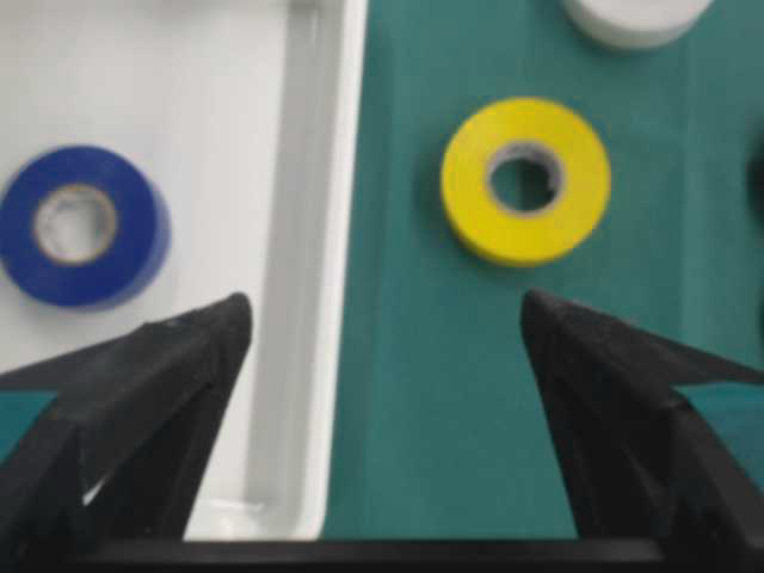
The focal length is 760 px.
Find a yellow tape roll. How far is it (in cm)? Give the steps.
Position in the image: (534, 130)
Edge pixels: (442, 182), (609, 182)
Size in the image = 609 − 442 = 167 px
Physical size ≈ 7.4 cm
Depth = focal length × physical size / size in the image = 760 × 7.4 / 167 = 33.7 cm
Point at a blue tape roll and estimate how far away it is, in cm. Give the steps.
Position in the image: (108, 279)
Edge pixels: (84, 147), (84, 306)
Size in the image = 306 − 147 = 159 px
Physical size ≈ 7.2 cm
Depth = focal length × physical size / size in the image = 760 × 7.2 / 159 = 34.4 cm
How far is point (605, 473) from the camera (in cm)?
12.8
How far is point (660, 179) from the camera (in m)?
0.358
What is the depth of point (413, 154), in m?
0.365
